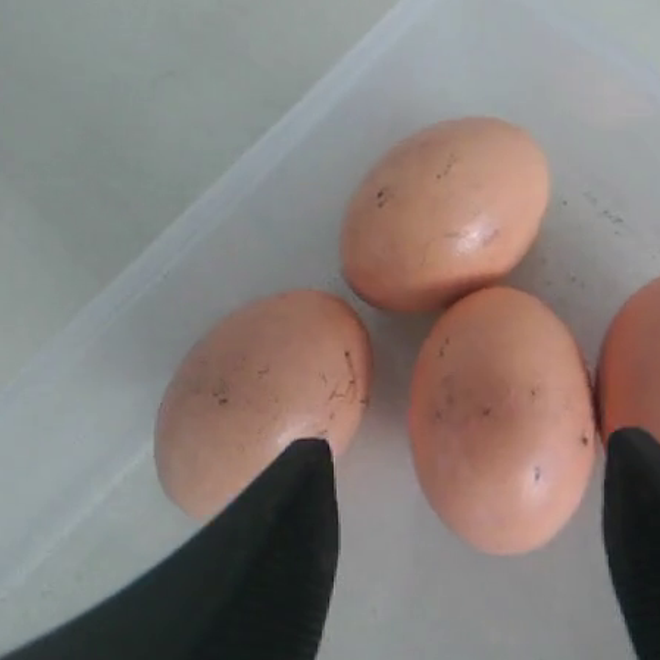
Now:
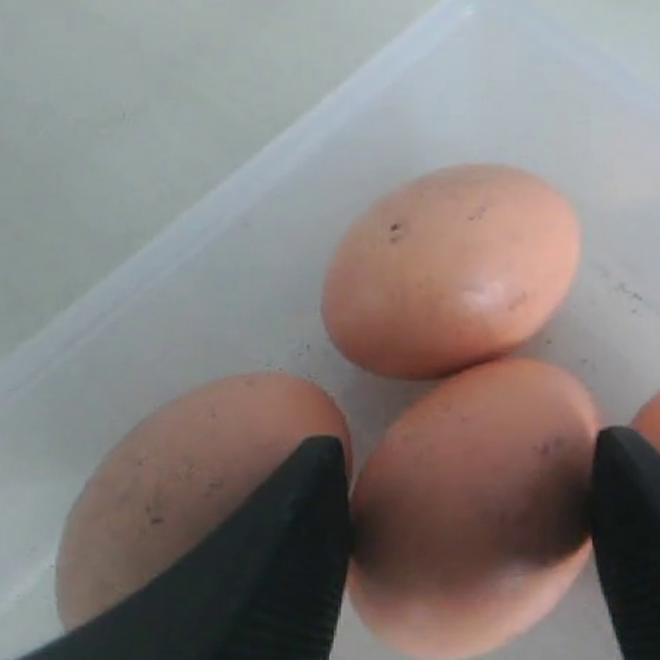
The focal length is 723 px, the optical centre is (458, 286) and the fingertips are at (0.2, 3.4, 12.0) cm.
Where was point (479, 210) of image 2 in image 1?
[447, 168]
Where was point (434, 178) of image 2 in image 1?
[414, 142]
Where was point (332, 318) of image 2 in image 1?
[345, 267]
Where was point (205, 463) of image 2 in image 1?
[255, 358]
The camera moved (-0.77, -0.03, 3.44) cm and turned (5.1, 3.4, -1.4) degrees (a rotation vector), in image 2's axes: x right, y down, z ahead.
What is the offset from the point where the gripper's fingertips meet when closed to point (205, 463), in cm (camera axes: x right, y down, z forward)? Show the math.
Match in image 1: (255, 358)
Lens distortion: small
Without the rotation = (255, 358) rotated by (-5.1, -3.4, 1.4) degrees = (202, 420)
Disparity in y = 420 - 463 = -43 px
Pixels from centre = 420 - 286 = 134 px
Depth = (focal length * move down - pixels from centre * move ahead) / disparity = (723 * (-0.03) - 134 * 3.44) / (-43) = (-21.69 - 460.96) / (-43) = -482.65 / (-43) = 11.2 cm
Right of the camera = (x - centre x) * depth / focal length = (205 - 458) * 11.2 / 723 = -3.9 cm
Down from the camera = (y - centre y) * depth / focal length = (463 - 286) * 11.2 / 723 = 2.7 cm
Offset = (right, down, depth) - fingertips = (-3.9, 2.7, 11.2) - (0.2, 3.4, 12.0) = (-4.1, -0.7, -0.8) cm
Is that point where the fingertips would close? maybe
